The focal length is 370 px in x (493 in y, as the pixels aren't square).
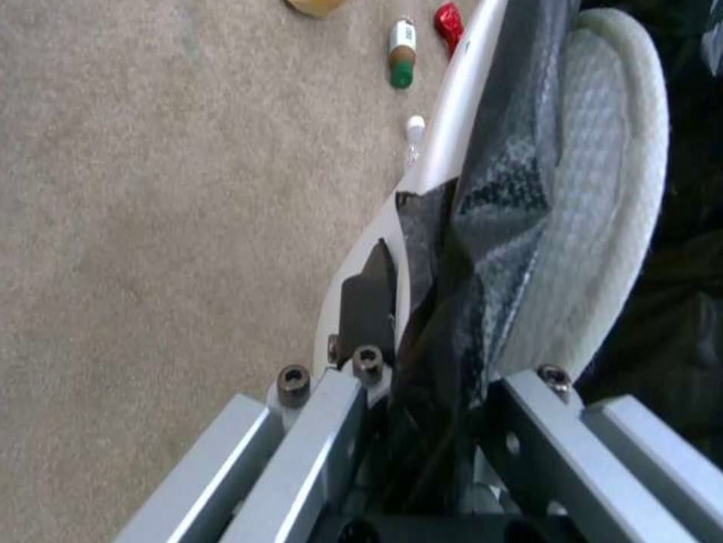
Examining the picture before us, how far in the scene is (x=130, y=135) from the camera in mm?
393

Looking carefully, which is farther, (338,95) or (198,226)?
(338,95)

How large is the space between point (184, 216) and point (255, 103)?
163 mm

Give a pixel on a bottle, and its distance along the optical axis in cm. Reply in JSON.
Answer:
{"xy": [402, 52], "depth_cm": 68.5}

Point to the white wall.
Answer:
(454, 111)

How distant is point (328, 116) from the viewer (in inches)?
23.06

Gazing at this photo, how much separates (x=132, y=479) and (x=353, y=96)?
1.673 feet

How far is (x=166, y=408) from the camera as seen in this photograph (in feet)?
1.191

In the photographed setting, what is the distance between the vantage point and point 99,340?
34.0cm

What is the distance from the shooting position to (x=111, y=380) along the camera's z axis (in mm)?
340

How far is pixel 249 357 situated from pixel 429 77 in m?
0.604

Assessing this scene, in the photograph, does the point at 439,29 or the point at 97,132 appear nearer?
the point at 97,132

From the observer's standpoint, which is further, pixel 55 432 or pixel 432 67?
pixel 432 67

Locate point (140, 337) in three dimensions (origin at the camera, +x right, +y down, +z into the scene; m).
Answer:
(-0.216, 0.048, 0.361)

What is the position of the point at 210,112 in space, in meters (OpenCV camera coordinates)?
(-0.187, -0.147, 0.457)

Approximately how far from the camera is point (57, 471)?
305 millimetres

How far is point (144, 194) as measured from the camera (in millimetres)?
391

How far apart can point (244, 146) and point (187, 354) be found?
210 millimetres

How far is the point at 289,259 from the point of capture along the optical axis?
1.603ft
